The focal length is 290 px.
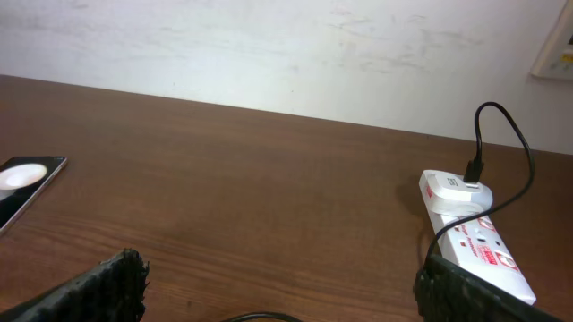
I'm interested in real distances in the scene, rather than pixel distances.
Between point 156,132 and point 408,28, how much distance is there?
0.50 m

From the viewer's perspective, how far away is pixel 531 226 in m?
0.38

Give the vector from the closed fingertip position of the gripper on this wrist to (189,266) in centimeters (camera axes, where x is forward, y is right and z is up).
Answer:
(19.3, -9.4, -7.2)

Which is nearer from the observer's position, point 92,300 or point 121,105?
point 92,300

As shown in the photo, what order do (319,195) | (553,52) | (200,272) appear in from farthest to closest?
(553,52) → (319,195) → (200,272)

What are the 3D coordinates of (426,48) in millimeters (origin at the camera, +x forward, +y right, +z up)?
(538, 266, 208)

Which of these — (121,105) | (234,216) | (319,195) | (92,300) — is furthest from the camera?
(121,105)

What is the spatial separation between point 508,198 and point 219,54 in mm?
576

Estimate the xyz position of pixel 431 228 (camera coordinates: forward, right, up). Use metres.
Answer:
(0.362, 0.186, -0.086)

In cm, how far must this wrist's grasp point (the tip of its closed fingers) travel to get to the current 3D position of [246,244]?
23.4

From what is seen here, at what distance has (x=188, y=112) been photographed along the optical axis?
61.2 centimetres

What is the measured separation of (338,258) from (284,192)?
12.3 cm

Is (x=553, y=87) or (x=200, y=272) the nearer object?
(x=200, y=272)

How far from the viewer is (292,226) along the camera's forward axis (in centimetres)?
34.6

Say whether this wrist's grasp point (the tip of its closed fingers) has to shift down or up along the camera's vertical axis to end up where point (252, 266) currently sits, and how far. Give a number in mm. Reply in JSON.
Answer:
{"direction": "down", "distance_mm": 73}

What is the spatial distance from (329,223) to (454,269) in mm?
283

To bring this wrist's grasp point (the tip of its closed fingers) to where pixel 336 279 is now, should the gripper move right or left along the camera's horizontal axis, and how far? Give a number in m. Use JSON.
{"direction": "right", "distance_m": 0.052}

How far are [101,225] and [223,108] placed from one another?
37.4cm

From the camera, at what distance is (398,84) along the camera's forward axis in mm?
576

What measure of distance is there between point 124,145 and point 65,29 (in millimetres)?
367

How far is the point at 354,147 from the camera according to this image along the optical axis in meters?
0.54

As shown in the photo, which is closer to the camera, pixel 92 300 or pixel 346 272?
pixel 92 300

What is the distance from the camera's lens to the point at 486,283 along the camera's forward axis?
7.1 cm

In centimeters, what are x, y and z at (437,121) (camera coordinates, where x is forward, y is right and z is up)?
(59.7, 31.7, 8.0)

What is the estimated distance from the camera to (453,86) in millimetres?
560

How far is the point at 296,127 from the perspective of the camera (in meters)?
0.59

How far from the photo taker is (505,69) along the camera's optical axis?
53.2 cm
